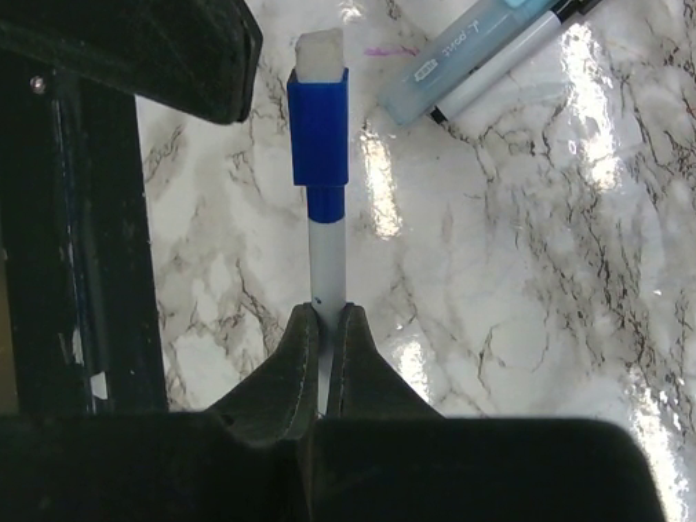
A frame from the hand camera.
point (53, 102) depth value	359 mm
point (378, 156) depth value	281 mm
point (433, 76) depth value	257 mm
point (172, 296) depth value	328 mm
